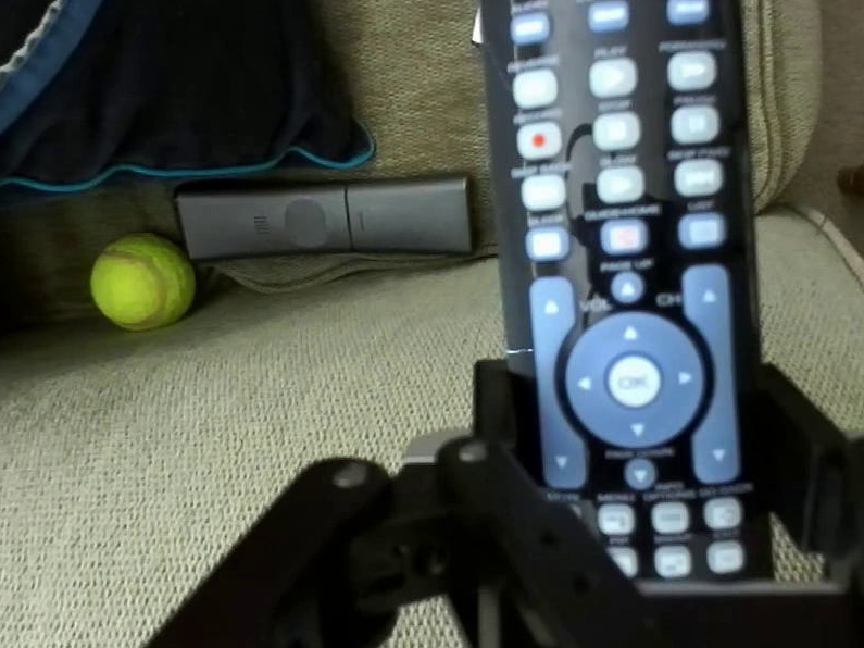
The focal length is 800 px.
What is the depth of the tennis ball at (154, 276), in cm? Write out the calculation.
Real size ≈ 6.4 cm
Endpoints: (95, 306), (188, 260)
Size in the image = sqrt((188 - 95)^2 + (306 - 260)^2) = 104 px
Distance = focal length * real size / size in the image = 800 * 6.4 / 104 = 49.2 cm
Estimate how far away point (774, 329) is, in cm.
34.5
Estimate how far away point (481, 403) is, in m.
0.144
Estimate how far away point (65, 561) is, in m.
0.309
